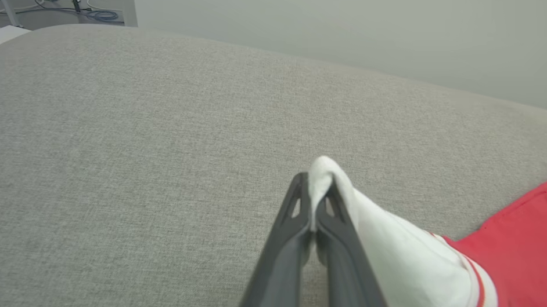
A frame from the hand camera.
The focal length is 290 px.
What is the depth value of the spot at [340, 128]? approx. 28.4 cm
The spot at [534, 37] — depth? approx. 57.2 cm
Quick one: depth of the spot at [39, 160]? approx. 21.3 cm
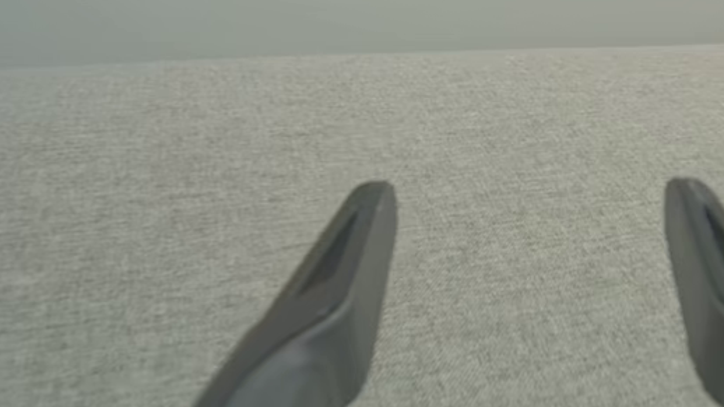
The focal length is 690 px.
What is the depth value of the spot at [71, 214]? approx. 20.0 cm
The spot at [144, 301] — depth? approx. 17.6 cm
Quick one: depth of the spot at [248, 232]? approx. 19.4 cm
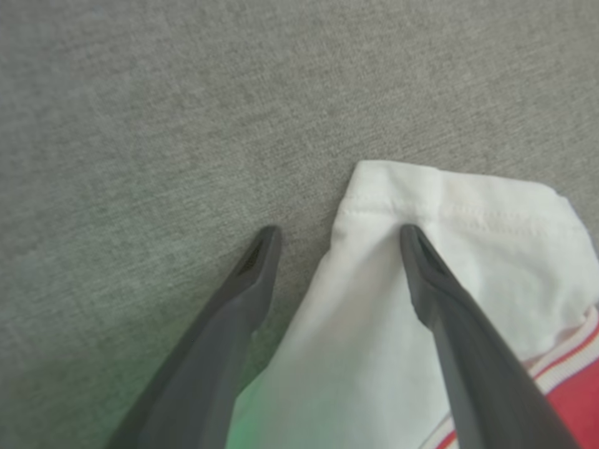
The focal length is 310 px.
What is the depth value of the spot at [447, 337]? approx. 6.7 cm
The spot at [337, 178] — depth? approx. 8.7 cm
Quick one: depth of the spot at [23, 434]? approx. 7.9 cm
